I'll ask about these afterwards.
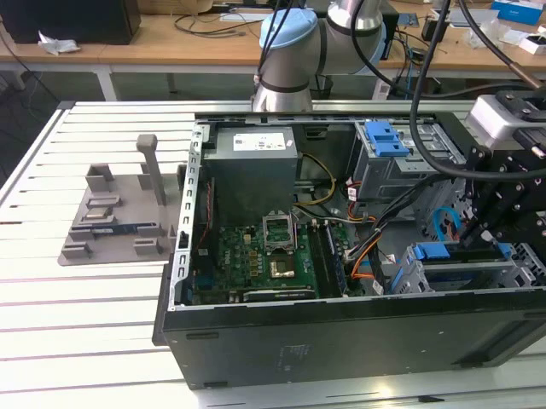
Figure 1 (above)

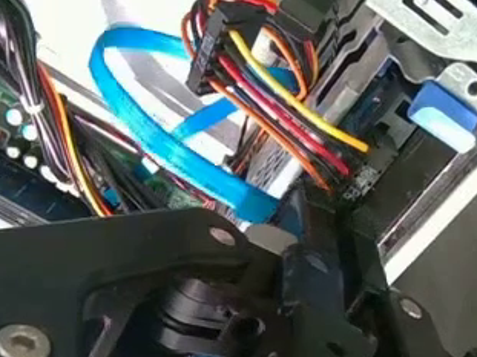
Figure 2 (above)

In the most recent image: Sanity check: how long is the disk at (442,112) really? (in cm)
1.7
